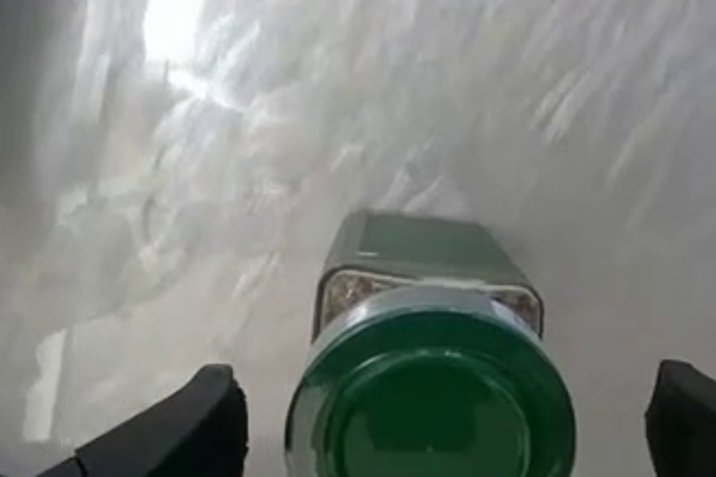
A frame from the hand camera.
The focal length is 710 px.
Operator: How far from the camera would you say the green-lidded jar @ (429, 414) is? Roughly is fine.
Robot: approximately 5 inches
